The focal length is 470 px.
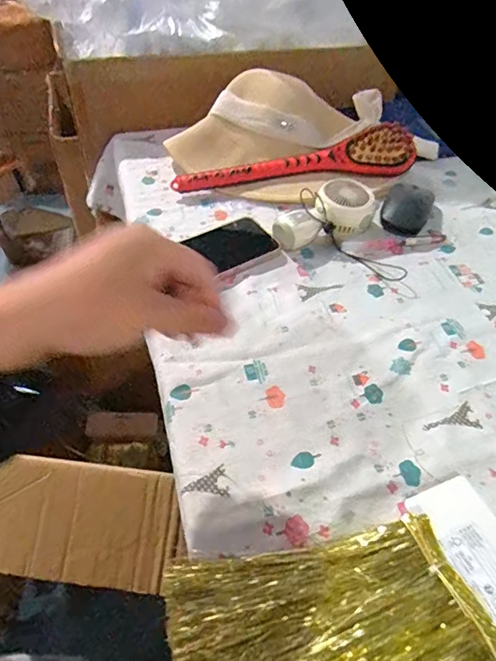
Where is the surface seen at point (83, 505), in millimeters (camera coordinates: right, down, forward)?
(-238, 252, 676)

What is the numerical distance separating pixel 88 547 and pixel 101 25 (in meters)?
0.750

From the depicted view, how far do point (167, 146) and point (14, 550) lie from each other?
61.3cm

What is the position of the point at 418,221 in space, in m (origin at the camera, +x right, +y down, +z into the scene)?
(0.215, -0.137, 0.590)

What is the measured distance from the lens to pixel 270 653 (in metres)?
0.283

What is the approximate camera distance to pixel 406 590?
30.2 cm

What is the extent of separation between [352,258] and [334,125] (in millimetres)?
252

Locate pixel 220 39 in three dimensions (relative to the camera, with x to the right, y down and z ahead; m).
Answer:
(-0.043, -0.462, 0.745)

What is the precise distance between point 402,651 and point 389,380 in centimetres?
22.0

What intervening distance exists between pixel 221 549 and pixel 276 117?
560 mm

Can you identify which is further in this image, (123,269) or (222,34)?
(222,34)

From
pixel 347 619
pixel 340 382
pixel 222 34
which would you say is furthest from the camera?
pixel 222 34

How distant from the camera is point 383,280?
0.534m

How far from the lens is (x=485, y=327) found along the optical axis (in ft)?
1.619

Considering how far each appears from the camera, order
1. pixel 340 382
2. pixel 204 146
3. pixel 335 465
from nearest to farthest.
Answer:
pixel 335 465, pixel 340 382, pixel 204 146

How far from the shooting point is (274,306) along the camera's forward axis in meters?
0.498

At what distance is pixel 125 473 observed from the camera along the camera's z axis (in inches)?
26.46

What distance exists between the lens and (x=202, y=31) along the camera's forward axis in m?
0.732

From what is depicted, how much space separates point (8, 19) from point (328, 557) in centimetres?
207.3

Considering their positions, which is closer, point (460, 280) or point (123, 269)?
point (123, 269)

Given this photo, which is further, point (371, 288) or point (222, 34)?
point (222, 34)

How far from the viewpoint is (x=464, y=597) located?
295 mm

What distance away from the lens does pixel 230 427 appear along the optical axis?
398 mm
